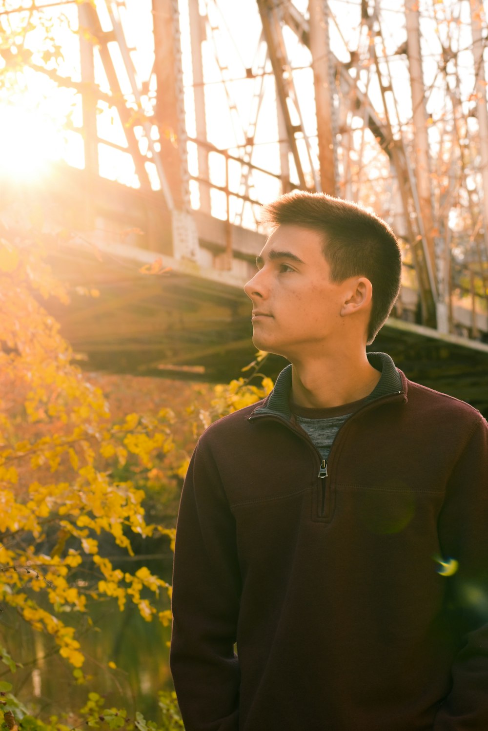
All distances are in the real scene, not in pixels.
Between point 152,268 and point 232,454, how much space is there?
2.95 meters

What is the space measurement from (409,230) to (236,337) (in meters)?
2.91

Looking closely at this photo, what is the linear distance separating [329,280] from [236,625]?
3.29 ft

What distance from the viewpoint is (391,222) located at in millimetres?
17562

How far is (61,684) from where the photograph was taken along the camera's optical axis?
1324 centimetres

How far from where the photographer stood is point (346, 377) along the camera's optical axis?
245 centimetres

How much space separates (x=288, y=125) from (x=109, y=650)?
35.8 ft

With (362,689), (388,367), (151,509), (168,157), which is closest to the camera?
(362,689)

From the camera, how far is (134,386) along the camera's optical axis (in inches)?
1010

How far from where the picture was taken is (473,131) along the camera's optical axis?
33594mm

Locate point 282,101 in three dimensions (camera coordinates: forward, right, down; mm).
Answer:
(10086, 447, -3093)

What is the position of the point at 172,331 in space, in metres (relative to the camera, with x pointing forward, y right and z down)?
(11.47, -0.96, -0.46)

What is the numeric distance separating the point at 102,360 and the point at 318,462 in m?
12.9

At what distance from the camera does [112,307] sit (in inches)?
410

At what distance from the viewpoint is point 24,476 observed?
1738 centimetres

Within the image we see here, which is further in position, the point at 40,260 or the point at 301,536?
the point at 40,260

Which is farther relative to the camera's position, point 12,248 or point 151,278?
point 151,278

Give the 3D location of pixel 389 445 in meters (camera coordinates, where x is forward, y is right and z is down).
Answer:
(2.23, 0.38, 0.21)

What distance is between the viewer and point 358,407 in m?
2.34

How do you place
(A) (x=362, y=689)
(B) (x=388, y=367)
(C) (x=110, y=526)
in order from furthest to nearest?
(C) (x=110, y=526) → (B) (x=388, y=367) → (A) (x=362, y=689)

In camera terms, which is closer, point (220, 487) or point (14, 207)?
point (220, 487)

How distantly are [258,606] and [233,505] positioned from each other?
0.90ft

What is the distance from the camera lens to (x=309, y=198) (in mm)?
2455
